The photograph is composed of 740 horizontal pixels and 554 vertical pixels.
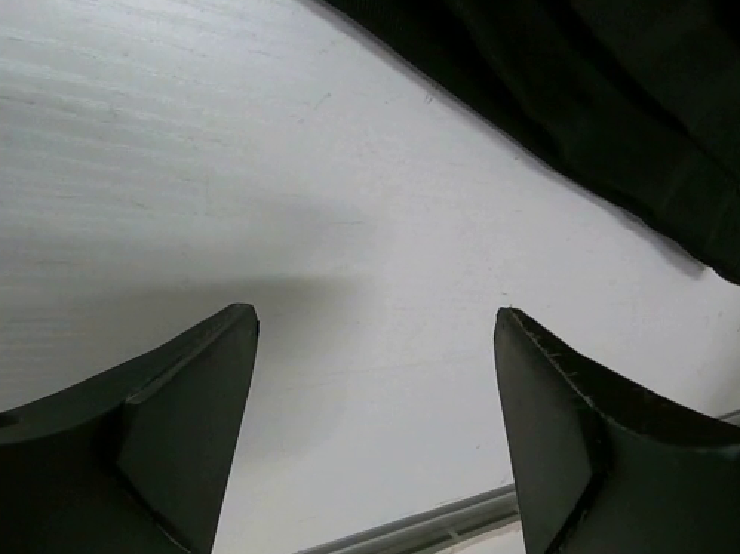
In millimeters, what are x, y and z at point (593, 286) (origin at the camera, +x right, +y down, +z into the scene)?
(116, 5, 297)

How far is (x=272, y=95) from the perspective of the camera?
0.162 metres

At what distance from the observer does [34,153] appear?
0.139 m

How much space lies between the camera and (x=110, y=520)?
0.261ft

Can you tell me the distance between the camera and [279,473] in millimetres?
232

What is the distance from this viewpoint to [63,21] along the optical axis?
0.425ft

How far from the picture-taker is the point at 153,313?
0.173 metres

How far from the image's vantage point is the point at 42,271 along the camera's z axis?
151 millimetres

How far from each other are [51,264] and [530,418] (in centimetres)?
12.3

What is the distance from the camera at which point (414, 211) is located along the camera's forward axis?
0.685ft

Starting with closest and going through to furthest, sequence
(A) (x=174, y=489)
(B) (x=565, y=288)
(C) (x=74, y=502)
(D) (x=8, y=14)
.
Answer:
(C) (x=74, y=502) → (A) (x=174, y=489) → (D) (x=8, y=14) → (B) (x=565, y=288)

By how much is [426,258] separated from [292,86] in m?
0.087

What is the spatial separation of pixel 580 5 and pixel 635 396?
15.8 centimetres

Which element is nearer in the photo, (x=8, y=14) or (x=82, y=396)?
(x=82, y=396)

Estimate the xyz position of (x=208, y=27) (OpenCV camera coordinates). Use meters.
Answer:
(-0.041, -0.063, 0.146)

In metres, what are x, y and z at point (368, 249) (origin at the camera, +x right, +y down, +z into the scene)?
(0.000, -0.010, 0.206)

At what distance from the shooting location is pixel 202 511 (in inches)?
4.55

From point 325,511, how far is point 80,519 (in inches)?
7.88

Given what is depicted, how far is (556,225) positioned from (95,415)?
0.718 feet

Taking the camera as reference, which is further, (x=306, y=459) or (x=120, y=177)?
(x=306, y=459)

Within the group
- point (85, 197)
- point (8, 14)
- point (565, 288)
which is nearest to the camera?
point (8, 14)

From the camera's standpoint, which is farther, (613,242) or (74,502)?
(613,242)

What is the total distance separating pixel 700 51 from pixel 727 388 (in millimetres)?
355
